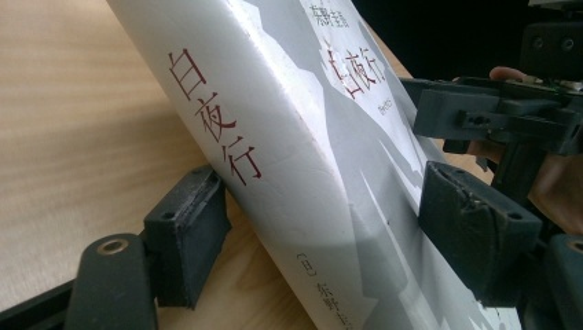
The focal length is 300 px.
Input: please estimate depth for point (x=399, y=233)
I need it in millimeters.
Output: Around 90 millimeters.
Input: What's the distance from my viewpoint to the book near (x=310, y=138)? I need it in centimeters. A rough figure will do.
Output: It's about 8 centimeters away.
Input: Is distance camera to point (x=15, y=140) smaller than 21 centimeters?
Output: Yes
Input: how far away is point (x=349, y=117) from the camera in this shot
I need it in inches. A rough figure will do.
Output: Its depth is about 4 inches.
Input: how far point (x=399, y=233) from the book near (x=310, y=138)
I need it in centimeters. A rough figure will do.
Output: roughly 4 centimeters
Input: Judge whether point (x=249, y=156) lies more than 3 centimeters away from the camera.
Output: Yes
